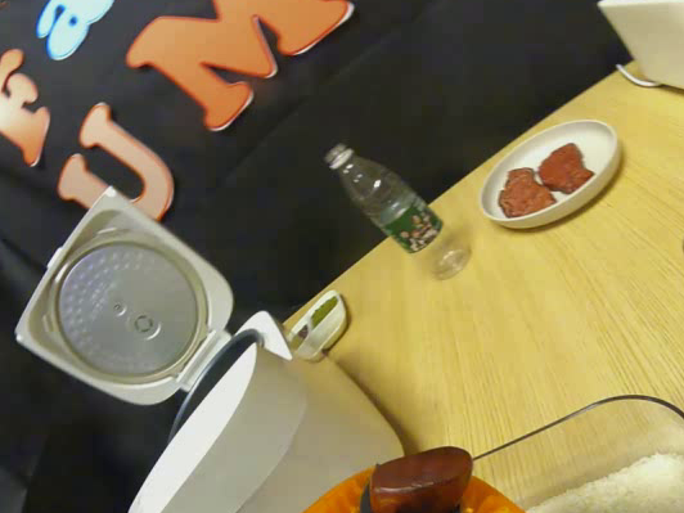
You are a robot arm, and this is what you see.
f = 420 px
**Question:** Quick one: depth of point x=88, y=355?
Options: 42.4 cm | 71.0 cm
**Answer:** 42.4 cm

**Question:** Quick one: depth of point x=437, y=142?
Options: 10.3 cm | 37.1 cm | 70.4 cm | 19.6 cm
**Answer:** 70.4 cm

**Question:** Quick one: depth of point x=516, y=273?
Options: 85.8 cm | 40.7 cm | 19.3 cm
**Answer:** 40.7 cm

**Question:** Quick one: depth of point x=273, y=265?
Options: 24.8 cm | 90.2 cm | 47.3 cm | 13.0 cm
**Answer:** 90.2 cm

**Question:** Quick one: depth of point x=333, y=297?
Options: 74.6 cm | 41.1 cm
**Answer:** 74.6 cm

